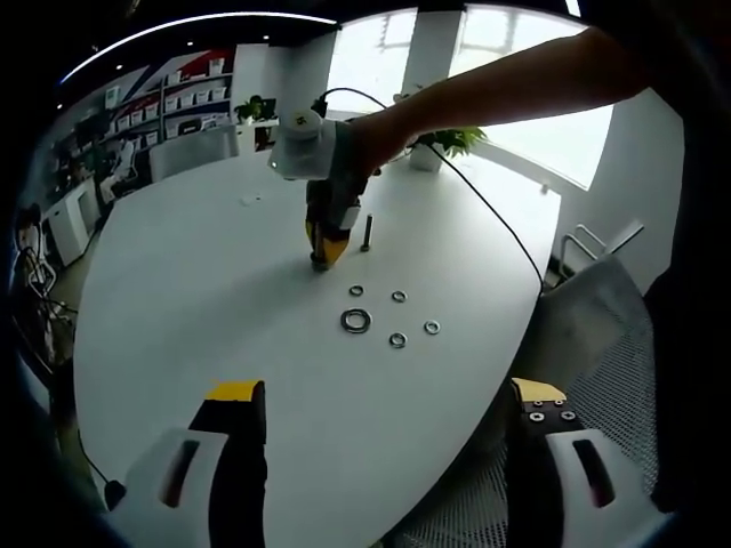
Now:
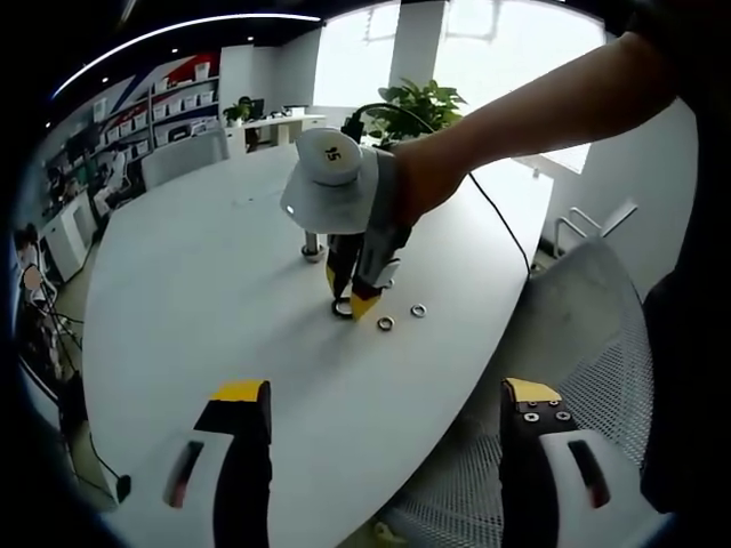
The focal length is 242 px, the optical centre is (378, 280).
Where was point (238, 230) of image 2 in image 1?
[242, 228]
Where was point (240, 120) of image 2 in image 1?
[251, 118]
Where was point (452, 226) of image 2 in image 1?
[463, 238]
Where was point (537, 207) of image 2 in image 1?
[547, 223]
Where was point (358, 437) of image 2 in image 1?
[364, 461]
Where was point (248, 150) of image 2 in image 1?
[257, 148]
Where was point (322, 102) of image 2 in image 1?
[336, 106]
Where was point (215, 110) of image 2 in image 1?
[226, 106]
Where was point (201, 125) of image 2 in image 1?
[212, 120]
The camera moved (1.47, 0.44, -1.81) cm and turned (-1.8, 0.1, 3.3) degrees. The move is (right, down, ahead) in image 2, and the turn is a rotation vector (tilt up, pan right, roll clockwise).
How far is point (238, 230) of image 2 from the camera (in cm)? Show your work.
Match in image 1: (242, 228)
Lens distortion: too large to triangulate
Depth ≈ 40.2 cm
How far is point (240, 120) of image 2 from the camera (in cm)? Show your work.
Match in image 1: (251, 118)
Lens distortion: too large to triangulate
Depth ≈ 194.8 cm
